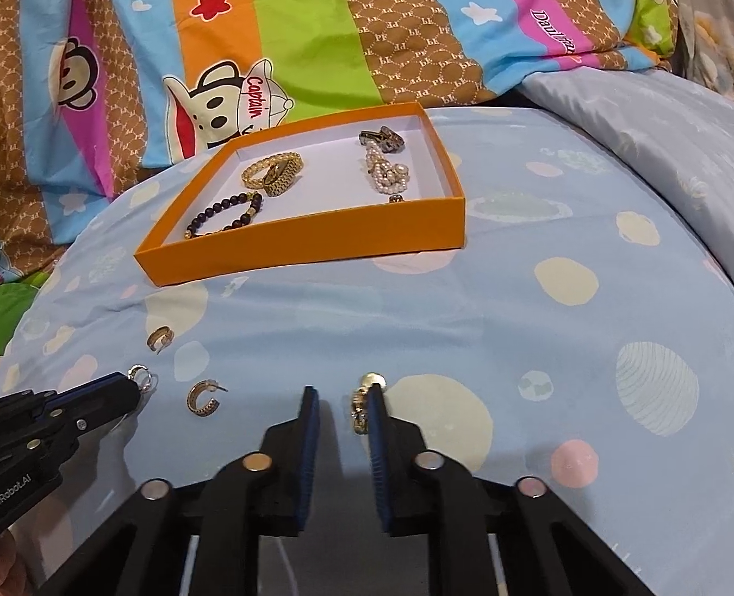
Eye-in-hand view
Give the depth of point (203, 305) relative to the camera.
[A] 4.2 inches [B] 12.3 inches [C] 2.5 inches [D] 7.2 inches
[D]

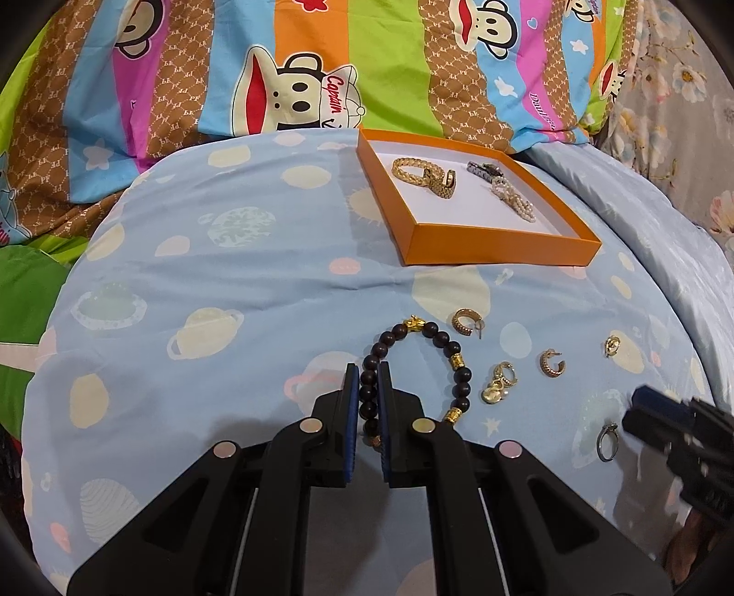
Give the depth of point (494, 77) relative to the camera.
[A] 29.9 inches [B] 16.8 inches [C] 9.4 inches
[B]

